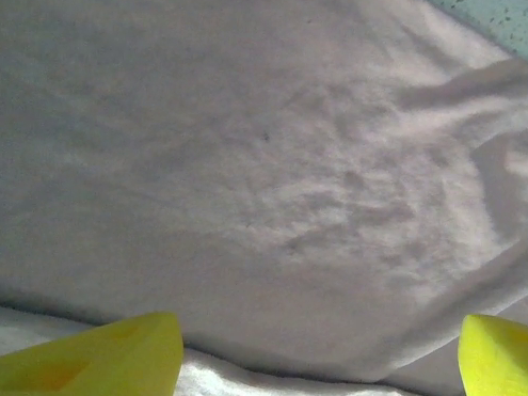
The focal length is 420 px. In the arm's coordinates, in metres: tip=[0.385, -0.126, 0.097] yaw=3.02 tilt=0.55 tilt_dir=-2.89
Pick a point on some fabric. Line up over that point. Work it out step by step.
Fabric: pixel (234, 133)
Spot straight below the gripper: (212, 215)
Offset right in the picture ≈ 0.010 m
Offset up in the picture ≈ 0.032 m
Picture right, in the arm's axes = (cos(yaw), sin(yaw)) = (cos(3.02), sin(3.02)) = (-0.993, 0.121)
Picture up, in the arm's axes = (-sin(yaw), cos(yaw)) = (-0.121, -0.993)
Move = offset right * picture right + offset up * picture up = 0.010 * (-0.993, 0.121) + 0.032 * (-0.121, -0.993) = (-0.014, -0.031) m
Target = tip + move = (0.385, -0.126) + (-0.014, -0.031) = (0.371, -0.157) m
Length of the move = sqrt((-0.014)^2 + (-0.031)^2) = 0.034 m
Lined up to begin with (within 0.02 m)? 0.034 >= 0.02, so no
